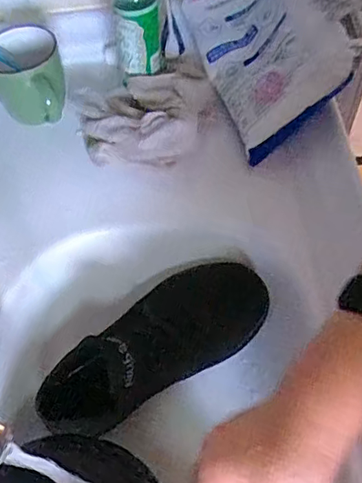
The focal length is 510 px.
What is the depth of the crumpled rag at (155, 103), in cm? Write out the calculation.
Opposite edges: (85, 145), (216, 95)
True size ≈ 15.9 cm
Apparent size = √((216 − 85)² + (145 − 95)²) = 140 px
Distance = focal length × true size / apparent size = 510 × 15.9 / 140 = 57.9 cm
